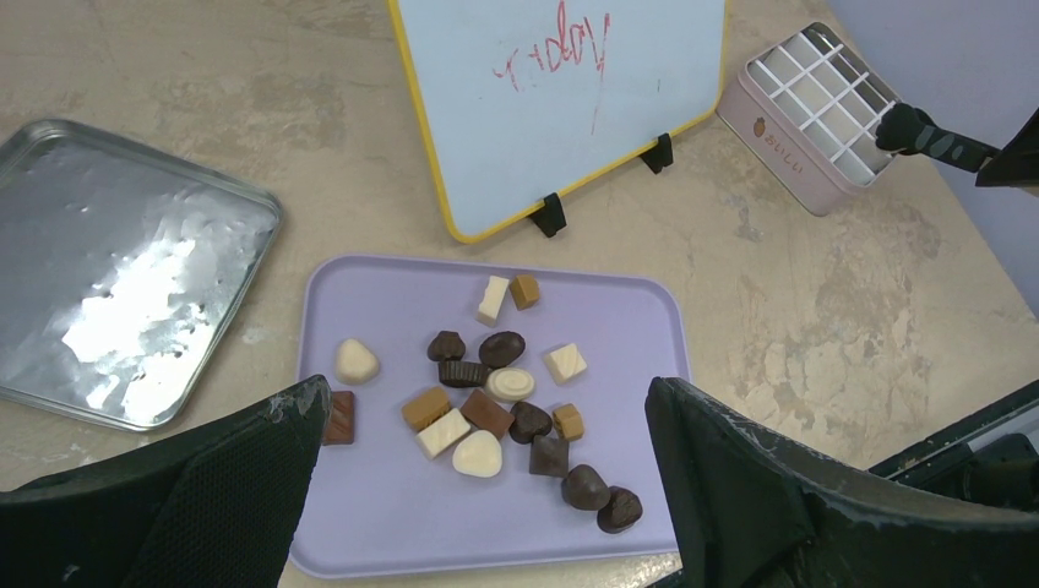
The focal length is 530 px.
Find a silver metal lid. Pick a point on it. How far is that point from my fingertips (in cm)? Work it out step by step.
Where the fingertips would meet: pixel (499, 388), depth ≈ 14.8 cm
Silver metal lid: pixel (123, 306), depth ≈ 34.7 cm
Forward = object depth − fingertip depth = 34.7 − 14.8 = 19.9 cm
Right of the fingertips ≈ -26.2 cm
Down from the fingertips ≈ -2.0 cm
Straight-line distance = √(forward² + right² + down²) = √(19.9² + (-26.2)² + (-2.0)²) = 33.0 cm
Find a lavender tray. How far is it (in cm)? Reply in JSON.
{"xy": [392, 515], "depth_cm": 34.7}
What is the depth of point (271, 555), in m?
0.113
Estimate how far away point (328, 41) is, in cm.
48.0
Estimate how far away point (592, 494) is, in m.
0.366
